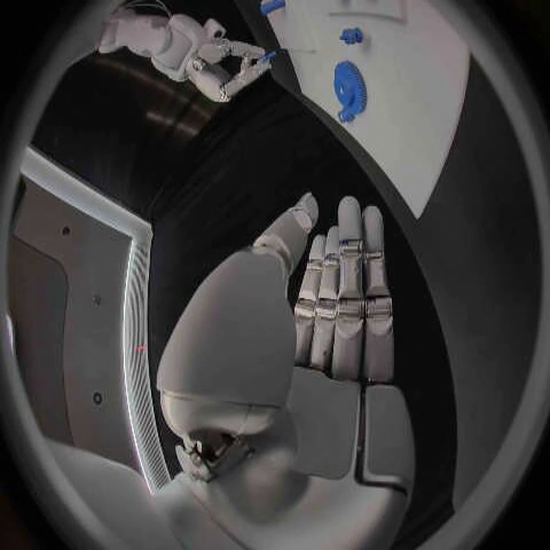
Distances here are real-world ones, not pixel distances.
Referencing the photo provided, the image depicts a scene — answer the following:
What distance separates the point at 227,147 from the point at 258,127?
0.377m

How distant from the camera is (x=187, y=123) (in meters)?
1.094

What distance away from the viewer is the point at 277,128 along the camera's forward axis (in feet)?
3.689

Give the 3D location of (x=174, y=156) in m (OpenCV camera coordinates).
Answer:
(-1.131, -1.070, 1.307)

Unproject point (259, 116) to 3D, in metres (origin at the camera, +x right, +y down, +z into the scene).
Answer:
(-0.176, -1.338, 1.283)

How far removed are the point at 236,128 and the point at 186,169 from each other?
27.92 inches

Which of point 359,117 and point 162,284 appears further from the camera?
point 162,284

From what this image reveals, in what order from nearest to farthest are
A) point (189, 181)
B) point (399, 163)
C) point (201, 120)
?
point (399, 163) → point (201, 120) → point (189, 181)

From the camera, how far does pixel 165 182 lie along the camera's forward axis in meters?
1.496

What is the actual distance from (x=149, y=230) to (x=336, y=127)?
2394mm

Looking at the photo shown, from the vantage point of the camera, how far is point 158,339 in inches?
49.46

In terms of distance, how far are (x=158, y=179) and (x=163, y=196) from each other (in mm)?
244

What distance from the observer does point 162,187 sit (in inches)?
59.77

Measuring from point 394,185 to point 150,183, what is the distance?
224.2cm

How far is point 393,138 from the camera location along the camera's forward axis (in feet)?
0.403

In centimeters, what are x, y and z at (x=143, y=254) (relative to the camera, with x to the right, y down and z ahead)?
(-170.3, -22.2, 155.3)

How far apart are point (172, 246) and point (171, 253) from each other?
0.063 m

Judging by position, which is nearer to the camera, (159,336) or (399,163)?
(399,163)

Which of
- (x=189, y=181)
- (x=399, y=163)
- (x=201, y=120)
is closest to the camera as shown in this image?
(x=399, y=163)

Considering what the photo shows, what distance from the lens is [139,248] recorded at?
4.990 feet

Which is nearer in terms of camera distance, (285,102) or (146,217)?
(285,102)

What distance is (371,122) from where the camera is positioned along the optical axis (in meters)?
0.146

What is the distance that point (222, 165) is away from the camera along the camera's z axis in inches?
52.49
